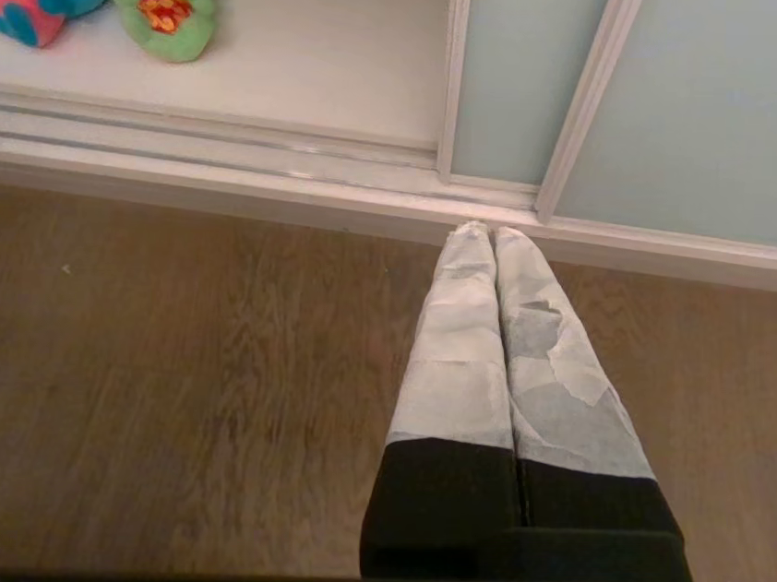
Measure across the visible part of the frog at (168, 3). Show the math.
True span: about 13.0 cm
Edges: (117, 4), (214, 3)
Span in pixels = sqrt((214 - 117)^2 + (4 - 3)^2) = 97 px
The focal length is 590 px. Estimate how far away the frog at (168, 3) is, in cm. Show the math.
Distance = focal length * true span / span in pixels = 590 * 13.0 / 97 = 79.1 cm
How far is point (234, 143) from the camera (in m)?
0.80
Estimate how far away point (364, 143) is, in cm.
81.1
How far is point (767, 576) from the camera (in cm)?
66.3
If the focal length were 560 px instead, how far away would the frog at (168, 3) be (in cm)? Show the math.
Distance = focal length * true span / span in pixels = 560 * 13.0 / 97 = 75.1 cm
